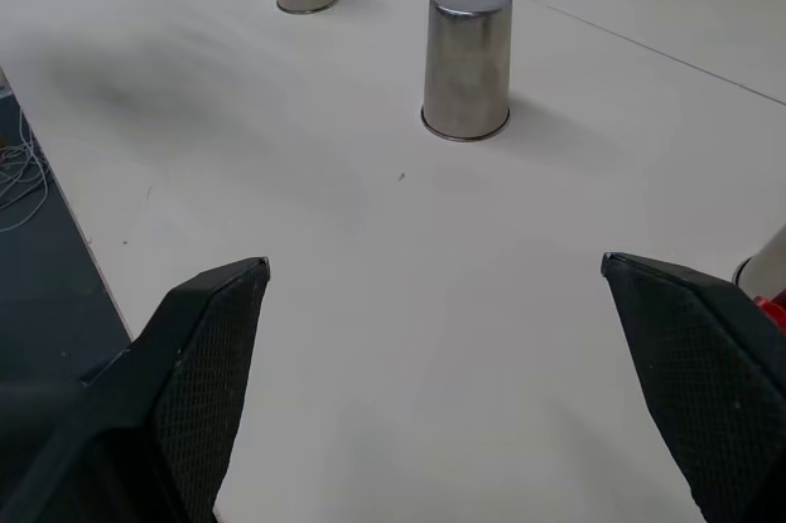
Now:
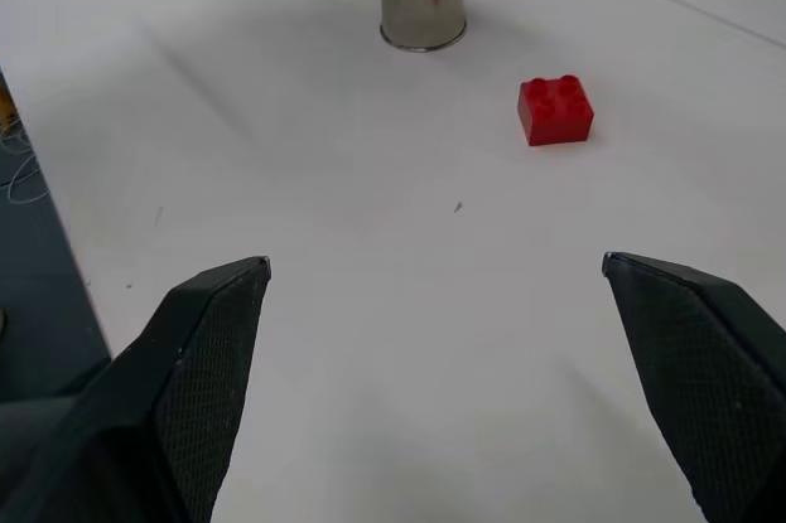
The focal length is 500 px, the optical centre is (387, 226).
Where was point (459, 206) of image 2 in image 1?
[404, 179]
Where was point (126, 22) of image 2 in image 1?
[121, 42]
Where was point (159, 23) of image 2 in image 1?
[150, 43]
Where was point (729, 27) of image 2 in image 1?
[633, 37]
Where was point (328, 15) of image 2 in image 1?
[298, 34]
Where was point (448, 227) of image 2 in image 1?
[394, 195]
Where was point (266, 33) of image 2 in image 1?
[244, 50]
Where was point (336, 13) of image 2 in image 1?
[305, 32]
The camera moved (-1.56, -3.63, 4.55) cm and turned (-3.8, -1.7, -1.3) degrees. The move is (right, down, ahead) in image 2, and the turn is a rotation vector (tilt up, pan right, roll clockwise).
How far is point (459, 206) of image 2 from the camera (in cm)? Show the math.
In image 1: (404, 179)
Lens distortion: small
Corrected for the turn = (404, 179) rotated by (3.8, 1.7, 1.3) degrees = (421, 146)
Parallax in y = 146 − 206 = -60 px
Pixels from centre = 146 − 226 = -80 px
Depth = (focal length × move down − pixels from centre × move ahead) / parallax = (500 × (-3.63) − (-80) × 4.55) / (-60) = (-1815 − (-364)) / (-60) = -1451 / (-60) = 24.2 cm
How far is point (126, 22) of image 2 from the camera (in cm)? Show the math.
In image 1: (121, 42)
Lens distortion: small
Corrected for the turn = (121, 42) rotated by (3.8, 1.7, 1.3) degrees = (137, 1)
Parallax in y = 1 − 22 = -21 px
Pixels from centre = 1 − 226 = -225 px
Depth = (focal length × move down − pixels from centre × move ahead) / parallax = (500 × (-3.63) − (-225) × 4.55) / (-21) = (-1815 − (-1023.75)) / (-21) = -791.25 / (-21) = 37.7 cm
